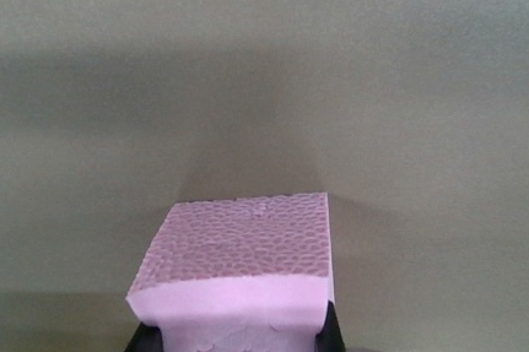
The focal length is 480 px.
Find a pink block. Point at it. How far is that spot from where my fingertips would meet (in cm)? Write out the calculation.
Where the fingertips would meet: at (241, 324), depth ~ 16.4 cm
Pink block: at (233, 283), depth ~ 13.0 cm
Forward = object depth - fingertip depth = 13.0 - 16.4 = -3.4 cm
Right of the fingertips ~ 0.0 cm
Down from the fingertips ~ -2.4 cm
Total distance = sqrt(forward**2 + right**2 + down**2) = sqrt((-3.4)**2 + 0.0**2 + (-2.4)**2) = 4.2 cm
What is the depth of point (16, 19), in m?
0.17
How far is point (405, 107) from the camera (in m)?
0.17
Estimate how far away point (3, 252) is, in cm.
20.2
